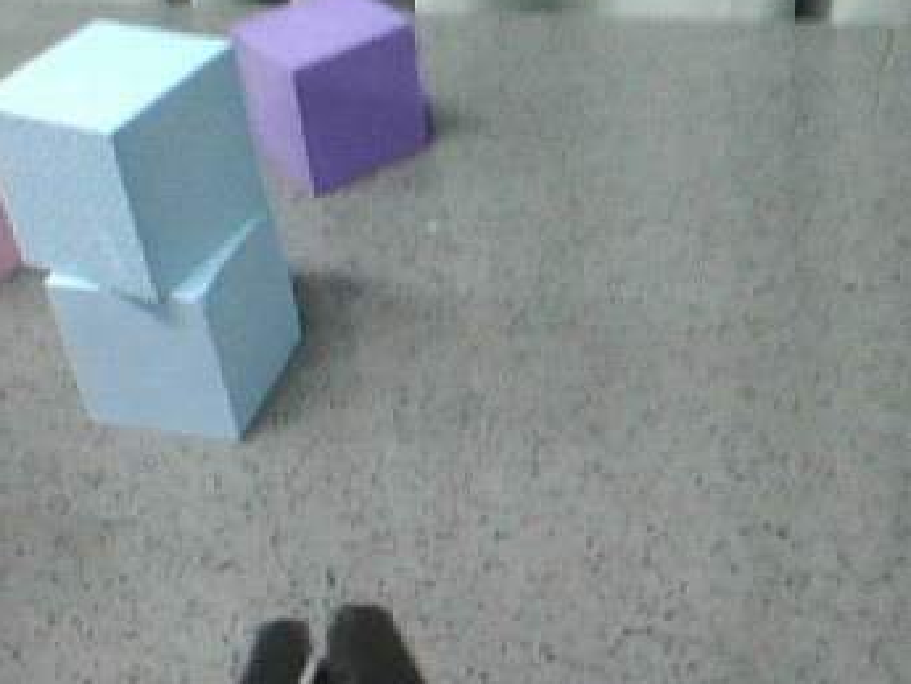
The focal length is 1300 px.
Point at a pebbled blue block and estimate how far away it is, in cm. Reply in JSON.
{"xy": [191, 360], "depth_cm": 42.5}
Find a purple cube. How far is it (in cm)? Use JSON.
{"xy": [334, 83], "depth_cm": 54.0}
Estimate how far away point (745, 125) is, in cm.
55.4
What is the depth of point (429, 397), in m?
0.45
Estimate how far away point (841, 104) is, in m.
0.56
